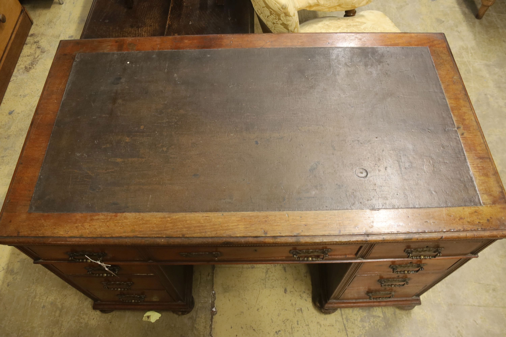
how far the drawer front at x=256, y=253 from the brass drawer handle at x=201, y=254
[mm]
140

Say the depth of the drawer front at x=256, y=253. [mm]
1075

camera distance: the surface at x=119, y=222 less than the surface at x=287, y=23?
Yes

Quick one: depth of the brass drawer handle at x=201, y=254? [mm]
1069

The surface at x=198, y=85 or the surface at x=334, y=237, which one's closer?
surface at x=334, y=237

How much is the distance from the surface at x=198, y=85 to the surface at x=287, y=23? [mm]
354

